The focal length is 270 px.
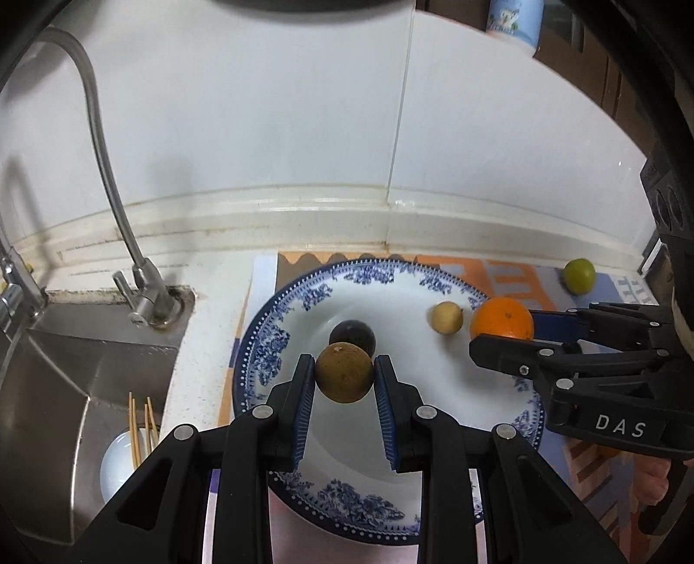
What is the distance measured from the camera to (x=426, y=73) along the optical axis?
16.3 cm

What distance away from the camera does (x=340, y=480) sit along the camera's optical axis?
0.12 metres

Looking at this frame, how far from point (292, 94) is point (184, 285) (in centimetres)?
19.8

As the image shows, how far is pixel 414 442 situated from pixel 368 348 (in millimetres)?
96

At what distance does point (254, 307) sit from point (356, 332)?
9.2 cm

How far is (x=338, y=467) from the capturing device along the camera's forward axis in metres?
0.12

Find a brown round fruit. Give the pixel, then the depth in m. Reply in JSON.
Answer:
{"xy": [344, 378], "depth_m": 0.110}

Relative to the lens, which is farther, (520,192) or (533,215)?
(533,215)

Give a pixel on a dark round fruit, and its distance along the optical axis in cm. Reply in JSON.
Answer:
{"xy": [357, 334], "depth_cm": 16.5}

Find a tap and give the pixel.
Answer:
[105,165]

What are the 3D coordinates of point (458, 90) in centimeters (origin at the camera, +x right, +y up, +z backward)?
(10.4, 18.5, -17.3)

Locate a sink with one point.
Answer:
[65,373]

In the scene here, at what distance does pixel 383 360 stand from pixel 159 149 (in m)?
0.27

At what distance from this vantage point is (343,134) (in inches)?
8.09

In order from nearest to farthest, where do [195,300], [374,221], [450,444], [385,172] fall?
1. [450,444]
2. [195,300]
3. [385,172]
4. [374,221]

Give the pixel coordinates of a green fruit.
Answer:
[579,271]

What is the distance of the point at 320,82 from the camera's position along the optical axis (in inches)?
6.61

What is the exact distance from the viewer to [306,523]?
103 millimetres

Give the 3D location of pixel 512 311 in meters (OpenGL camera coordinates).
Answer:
(0.093, -0.009, -0.127)

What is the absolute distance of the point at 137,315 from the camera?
0.532 feet

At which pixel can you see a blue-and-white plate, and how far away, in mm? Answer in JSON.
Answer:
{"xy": [278, 343], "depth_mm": 174}

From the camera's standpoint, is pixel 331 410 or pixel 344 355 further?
pixel 331 410

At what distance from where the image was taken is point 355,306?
0.687ft
